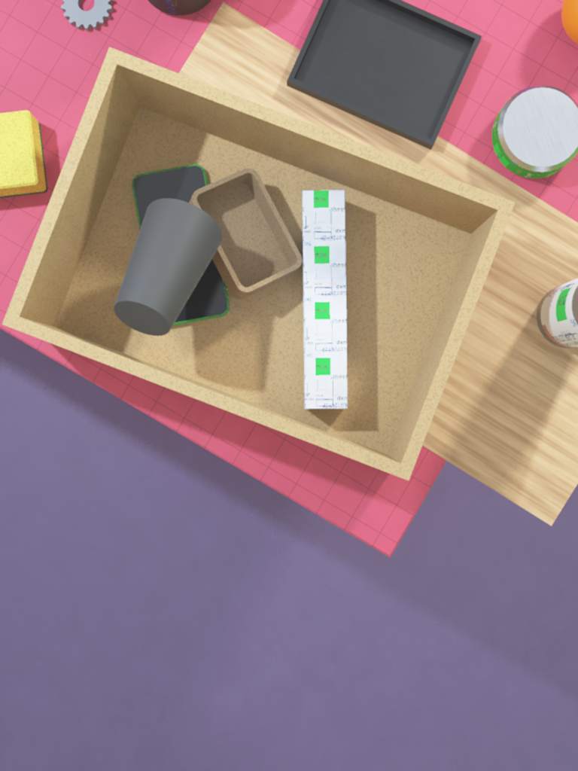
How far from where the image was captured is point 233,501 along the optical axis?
1.645 metres

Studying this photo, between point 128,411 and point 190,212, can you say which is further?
point 128,411

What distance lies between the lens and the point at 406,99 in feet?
2.949

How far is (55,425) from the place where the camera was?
64.83 inches

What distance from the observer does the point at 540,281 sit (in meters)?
0.900

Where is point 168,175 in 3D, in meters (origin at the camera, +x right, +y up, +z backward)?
(-0.120, 0.209, -0.890)

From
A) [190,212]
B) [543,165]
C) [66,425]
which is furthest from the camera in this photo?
[66,425]

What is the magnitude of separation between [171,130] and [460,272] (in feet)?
1.054

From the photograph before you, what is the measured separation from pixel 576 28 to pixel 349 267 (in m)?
0.314

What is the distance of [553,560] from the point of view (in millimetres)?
1643

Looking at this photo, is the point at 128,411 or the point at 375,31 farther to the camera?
the point at 128,411

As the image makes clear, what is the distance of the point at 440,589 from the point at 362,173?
1.015 metres

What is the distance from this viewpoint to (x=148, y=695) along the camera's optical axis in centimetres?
164.2

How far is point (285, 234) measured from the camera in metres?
0.865

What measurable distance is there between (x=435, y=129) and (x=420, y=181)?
0.131 meters

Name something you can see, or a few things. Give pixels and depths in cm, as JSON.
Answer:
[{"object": "can", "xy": [536, 132], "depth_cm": 86.7}]

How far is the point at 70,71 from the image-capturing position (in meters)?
0.903

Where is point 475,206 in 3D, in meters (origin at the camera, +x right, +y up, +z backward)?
(0.166, 0.159, -0.797)
